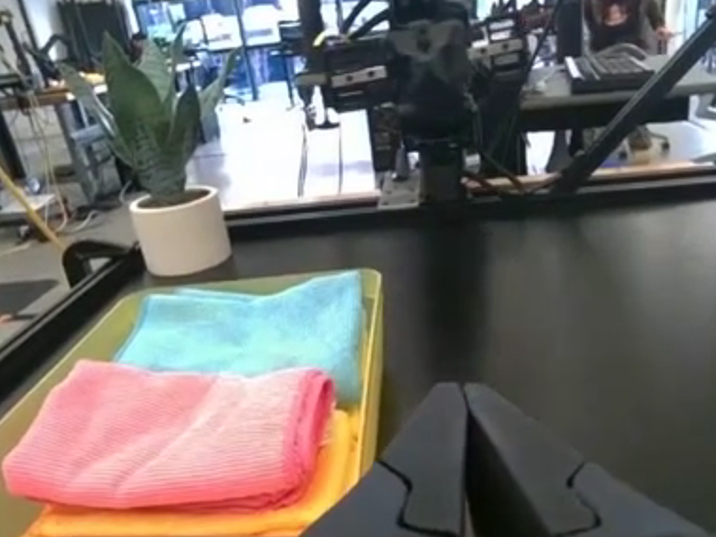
Operator: How long is the pink towel located at <146, 438> please? (Unit: meters)
Robot: It's about 0.142 m long.
Operator: How far are the cloth located at <61, 522> and the sky blue towel located at <245, 334> from each other? (Unit: meters)
Robot: Best guess: 0.150 m.
Operator: From where the camera stands, is the sky blue towel located at <245, 334> or the pink towel located at <146, 438> closer?
Robot: Pretty sure it's the pink towel.
